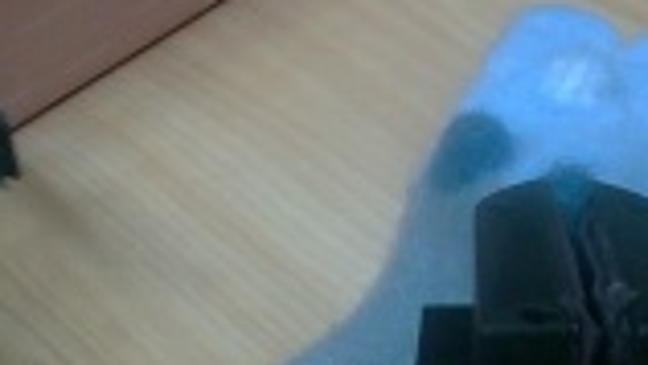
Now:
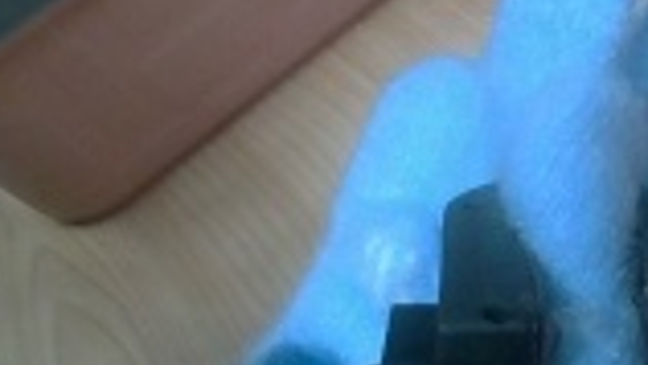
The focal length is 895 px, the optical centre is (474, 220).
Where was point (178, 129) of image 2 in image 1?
[34, 92]
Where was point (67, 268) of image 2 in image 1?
out of view
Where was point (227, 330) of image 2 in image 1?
[85, 234]
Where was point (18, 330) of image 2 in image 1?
out of view
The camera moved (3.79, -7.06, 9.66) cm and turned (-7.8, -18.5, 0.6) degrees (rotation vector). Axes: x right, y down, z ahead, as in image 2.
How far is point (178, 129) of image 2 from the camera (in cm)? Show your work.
In image 1: (34, 92)
Lens distortion: small
Corrected for the turn = (34, 92) rotated by (7.8, 18.5, -0.6) degrees = (345, -15)
Parallax in x = 345 - 178 = 167 px
Pixels from centre = 345 - 474 = -129 px
Depth = (focal length * move right - pixels from centre * move ahead) / parallax = (895 * 3.79 - (-129) * 9.66) / 167 = (3392.05 - (-1246.14)) / 167 = 4638.19 / 167 = 27.8 cm
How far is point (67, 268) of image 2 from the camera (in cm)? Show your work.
In image 1: out of view, so can't triangulate
Estimated depth: about 28.4 cm
